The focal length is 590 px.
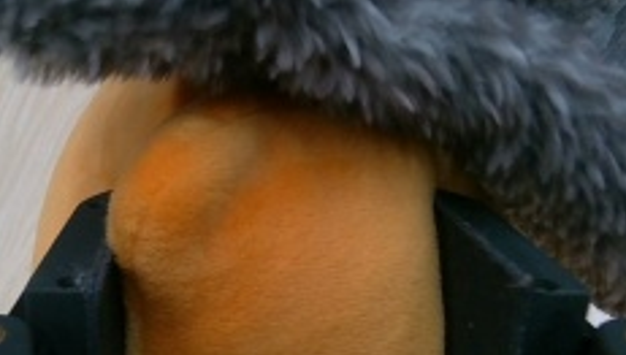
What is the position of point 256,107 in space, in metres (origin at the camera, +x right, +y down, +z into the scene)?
(-0.008, -0.009, 0.078)

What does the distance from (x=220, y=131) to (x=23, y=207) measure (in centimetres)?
21.0

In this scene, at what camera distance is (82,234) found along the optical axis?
7.7 centimetres

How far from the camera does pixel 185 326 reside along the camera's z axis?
75 millimetres

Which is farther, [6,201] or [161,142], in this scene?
[6,201]

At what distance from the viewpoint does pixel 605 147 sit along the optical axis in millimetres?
87

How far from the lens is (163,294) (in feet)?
0.244

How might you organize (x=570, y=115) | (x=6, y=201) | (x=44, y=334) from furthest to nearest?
(x=6, y=201) → (x=570, y=115) → (x=44, y=334)

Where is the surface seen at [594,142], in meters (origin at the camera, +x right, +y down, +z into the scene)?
(0.038, -0.005, 0.087)

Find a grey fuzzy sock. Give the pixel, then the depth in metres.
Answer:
(407,42), 0.076 metres

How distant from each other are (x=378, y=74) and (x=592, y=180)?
36mm

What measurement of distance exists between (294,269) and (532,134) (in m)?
0.038

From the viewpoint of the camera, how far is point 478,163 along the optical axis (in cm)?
8.6

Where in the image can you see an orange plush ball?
(275, 326)

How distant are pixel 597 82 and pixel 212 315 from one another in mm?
60

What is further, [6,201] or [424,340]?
[6,201]

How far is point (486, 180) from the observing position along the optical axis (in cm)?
8.2

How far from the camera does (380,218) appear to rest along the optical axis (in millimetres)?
80

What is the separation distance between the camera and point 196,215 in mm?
74
